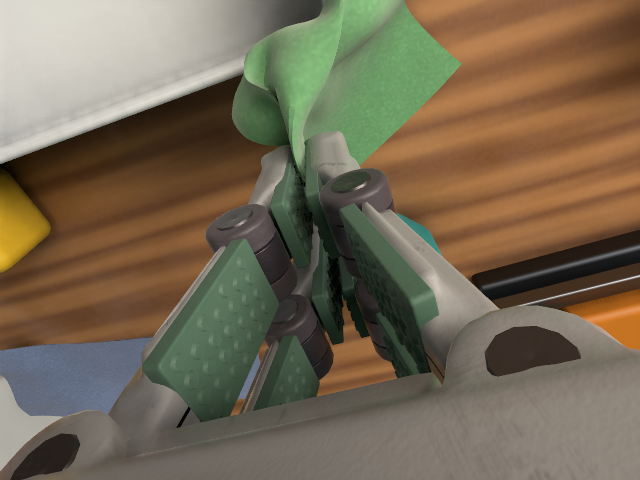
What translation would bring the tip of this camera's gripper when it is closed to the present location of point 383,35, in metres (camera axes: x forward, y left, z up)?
(0.057, -0.029, 0.094)

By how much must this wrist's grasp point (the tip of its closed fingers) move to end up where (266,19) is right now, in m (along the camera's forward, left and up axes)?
(0.058, 0.028, 0.102)

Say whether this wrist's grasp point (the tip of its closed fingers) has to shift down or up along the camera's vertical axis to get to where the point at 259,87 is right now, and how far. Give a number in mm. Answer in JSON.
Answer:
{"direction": "up", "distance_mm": 42}

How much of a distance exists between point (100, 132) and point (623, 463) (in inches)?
9.92

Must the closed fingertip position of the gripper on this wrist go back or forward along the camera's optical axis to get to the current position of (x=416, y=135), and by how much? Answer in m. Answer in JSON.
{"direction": "forward", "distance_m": 0.093}

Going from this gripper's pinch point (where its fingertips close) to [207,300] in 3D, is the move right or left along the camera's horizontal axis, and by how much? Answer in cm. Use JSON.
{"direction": "left", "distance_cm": 2.2}

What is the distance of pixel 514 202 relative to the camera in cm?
24.5

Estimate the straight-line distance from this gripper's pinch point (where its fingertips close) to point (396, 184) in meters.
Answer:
0.121

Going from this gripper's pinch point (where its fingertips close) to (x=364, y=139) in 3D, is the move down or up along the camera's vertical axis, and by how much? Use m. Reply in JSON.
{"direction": "up", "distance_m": 0.053}

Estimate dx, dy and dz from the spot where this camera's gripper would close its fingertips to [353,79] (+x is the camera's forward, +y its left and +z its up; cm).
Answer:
(6.3, -1.5, 7.5)

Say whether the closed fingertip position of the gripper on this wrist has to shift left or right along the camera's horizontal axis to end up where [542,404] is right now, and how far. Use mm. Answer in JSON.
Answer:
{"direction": "right", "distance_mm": 16}

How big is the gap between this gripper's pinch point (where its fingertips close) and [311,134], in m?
0.082

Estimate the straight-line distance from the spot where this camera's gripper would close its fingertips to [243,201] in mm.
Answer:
125

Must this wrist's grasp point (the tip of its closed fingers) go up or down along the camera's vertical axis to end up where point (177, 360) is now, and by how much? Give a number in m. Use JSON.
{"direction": "down", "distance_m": 0.023}

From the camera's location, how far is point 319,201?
0.302 feet

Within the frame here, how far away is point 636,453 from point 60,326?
35.0 centimetres

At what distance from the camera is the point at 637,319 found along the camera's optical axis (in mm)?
231

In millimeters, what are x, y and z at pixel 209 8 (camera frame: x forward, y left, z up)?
(184, 53, 111)

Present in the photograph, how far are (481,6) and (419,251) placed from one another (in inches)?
7.11

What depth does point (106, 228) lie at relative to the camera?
25.0 centimetres
